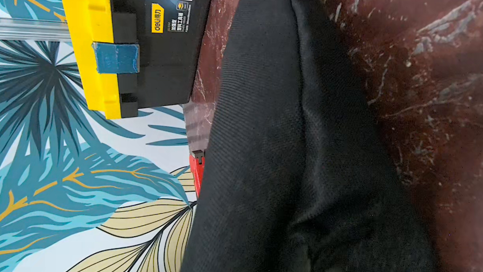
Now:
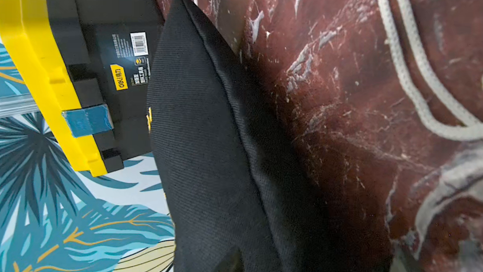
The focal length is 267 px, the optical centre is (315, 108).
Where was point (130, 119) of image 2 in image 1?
[156, 66]
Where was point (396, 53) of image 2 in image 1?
out of view
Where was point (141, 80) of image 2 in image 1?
[178, 27]
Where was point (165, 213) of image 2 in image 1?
[168, 171]
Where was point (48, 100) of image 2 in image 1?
[82, 26]
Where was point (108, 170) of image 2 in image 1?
[122, 115]
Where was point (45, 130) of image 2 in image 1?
[58, 61]
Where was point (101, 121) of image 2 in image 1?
[129, 62]
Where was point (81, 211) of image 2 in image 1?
[84, 152]
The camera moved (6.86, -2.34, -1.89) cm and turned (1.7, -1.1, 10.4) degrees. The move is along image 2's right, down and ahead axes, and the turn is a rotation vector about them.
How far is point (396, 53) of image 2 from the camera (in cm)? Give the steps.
Match in image 1: out of view, so can't triangulate
Depth ~ 9.6 cm
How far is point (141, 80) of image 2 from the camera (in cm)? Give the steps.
Match in image 1: (178, 27)
Lens distortion: small, but non-square pixels can throw off triangulation
Depth ~ 46.4 cm
